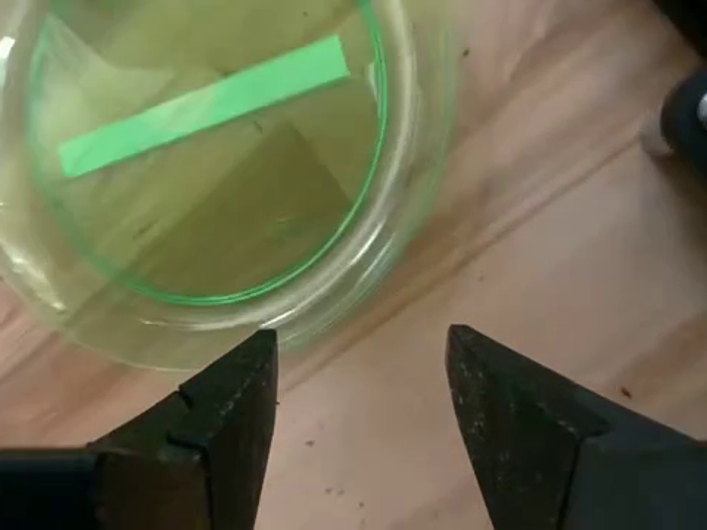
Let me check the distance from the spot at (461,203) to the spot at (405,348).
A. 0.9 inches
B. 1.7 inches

B

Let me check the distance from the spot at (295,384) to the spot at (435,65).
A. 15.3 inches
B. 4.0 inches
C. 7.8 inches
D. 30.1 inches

B

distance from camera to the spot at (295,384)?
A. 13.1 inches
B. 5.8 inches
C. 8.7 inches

B

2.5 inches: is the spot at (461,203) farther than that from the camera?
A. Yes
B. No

A

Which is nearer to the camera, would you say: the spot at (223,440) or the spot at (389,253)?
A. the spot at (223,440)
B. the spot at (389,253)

A

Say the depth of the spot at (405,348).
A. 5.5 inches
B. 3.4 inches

A

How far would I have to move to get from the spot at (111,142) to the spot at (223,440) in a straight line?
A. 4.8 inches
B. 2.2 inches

A

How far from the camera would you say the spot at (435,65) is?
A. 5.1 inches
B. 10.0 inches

A

